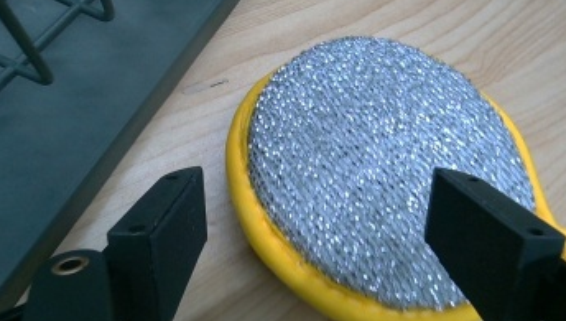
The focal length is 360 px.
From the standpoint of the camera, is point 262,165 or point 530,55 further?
point 530,55

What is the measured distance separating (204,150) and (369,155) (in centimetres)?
6.5

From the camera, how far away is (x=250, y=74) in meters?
0.17

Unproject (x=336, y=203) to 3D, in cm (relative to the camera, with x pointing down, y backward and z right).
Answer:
(1.4, -11.4, 1.7)

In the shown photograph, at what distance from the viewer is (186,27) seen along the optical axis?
0.15m

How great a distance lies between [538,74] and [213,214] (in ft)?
0.63

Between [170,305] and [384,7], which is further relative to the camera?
[384,7]

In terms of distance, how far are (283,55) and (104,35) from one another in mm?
77

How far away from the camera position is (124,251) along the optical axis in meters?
0.07

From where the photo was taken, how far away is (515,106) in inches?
7.27

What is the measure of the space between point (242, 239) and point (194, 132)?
0.05 m

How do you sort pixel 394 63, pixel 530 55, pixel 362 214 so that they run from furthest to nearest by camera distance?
pixel 530 55, pixel 394 63, pixel 362 214

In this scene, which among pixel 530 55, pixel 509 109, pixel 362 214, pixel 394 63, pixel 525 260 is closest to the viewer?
pixel 525 260

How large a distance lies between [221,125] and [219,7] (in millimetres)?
56

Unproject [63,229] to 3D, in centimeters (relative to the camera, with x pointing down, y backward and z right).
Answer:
(2.3, -11.9, -7.4)

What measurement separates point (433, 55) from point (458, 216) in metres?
0.13

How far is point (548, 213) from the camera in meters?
0.14

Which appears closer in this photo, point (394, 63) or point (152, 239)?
point (152, 239)

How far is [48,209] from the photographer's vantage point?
11.2 centimetres

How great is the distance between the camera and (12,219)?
0.11 metres

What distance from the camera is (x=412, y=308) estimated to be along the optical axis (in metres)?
0.11

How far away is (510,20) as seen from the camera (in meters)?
0.21

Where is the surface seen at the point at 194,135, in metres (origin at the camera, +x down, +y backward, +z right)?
(-0.010, -0.147, -0.036)
